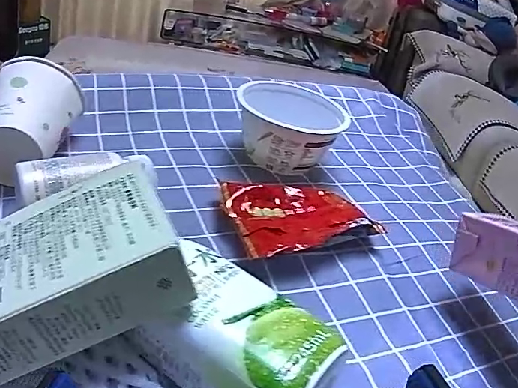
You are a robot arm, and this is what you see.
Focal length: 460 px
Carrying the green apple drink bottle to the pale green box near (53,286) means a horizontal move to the left in the frame.
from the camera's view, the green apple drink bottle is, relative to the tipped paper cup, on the right.
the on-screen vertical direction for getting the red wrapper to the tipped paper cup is up
